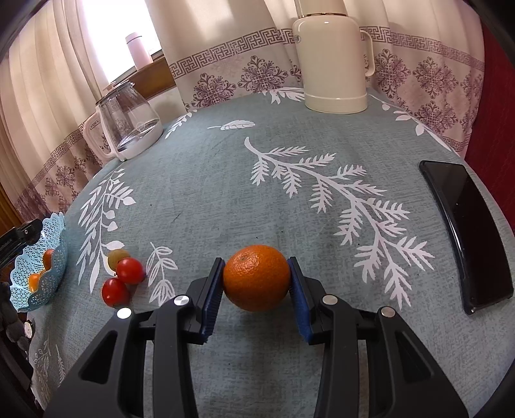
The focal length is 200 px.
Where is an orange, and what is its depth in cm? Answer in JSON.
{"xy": [256, 275], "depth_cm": 9.5}
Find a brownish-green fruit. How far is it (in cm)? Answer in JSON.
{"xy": [115, 256], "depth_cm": 16.1}
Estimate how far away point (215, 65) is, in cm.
45.5
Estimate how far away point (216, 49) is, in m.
0.417
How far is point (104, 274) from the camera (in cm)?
17.5
